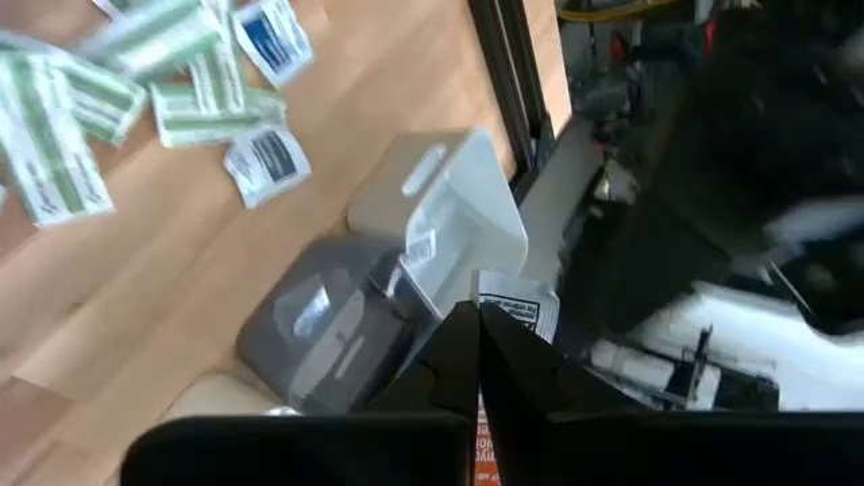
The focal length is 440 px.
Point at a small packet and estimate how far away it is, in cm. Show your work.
Position in the image: (267, 168)
Opposite edges: (234, 178), (299, 144)
Span in pixels = sqrt((299 - 234)^2 + (178 - 144)^2) = 73 px
Real span: about 5.3 cm
Distance from the camera = focal length * real span / span in pixels = 440 * 5.3 / 73 = 31.9 cm
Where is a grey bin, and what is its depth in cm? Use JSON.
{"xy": [331, 330], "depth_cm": 39.8}
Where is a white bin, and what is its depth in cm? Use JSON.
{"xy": [448, 203], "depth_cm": 49.7}
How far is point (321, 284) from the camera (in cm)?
37.6
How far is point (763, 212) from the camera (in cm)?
11.8
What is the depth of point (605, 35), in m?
2.412
